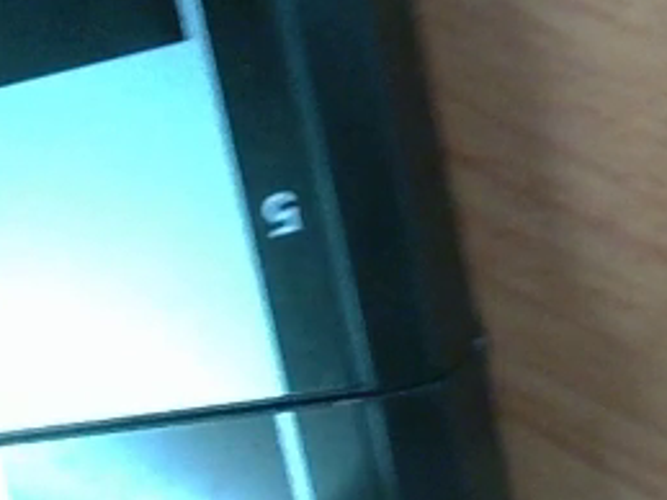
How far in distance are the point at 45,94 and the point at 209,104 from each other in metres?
0.016

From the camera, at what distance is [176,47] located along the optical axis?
0.088 metres

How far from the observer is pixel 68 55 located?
92 mm

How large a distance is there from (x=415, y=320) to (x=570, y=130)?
2.4 centimetres

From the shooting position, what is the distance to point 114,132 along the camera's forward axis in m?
0.092

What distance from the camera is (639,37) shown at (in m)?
0.089

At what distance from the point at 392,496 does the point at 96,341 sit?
0.031 meters

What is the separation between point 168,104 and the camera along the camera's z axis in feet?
0.293

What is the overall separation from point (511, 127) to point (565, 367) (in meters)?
0.024

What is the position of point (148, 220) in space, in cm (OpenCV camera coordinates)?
(-1.6, -0.2, 9.2)

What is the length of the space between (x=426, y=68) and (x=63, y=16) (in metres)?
0.032

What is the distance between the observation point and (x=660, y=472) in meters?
0.094

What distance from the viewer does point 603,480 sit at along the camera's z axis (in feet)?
0.316

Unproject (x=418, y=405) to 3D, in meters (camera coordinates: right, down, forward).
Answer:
(0.007, 0.013, 0.087)

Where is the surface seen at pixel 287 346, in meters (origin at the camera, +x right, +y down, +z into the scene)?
(-0.004, 0.008, 0.088)

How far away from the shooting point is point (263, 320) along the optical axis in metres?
0.089

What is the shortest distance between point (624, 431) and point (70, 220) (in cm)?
5.5

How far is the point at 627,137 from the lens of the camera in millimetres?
91
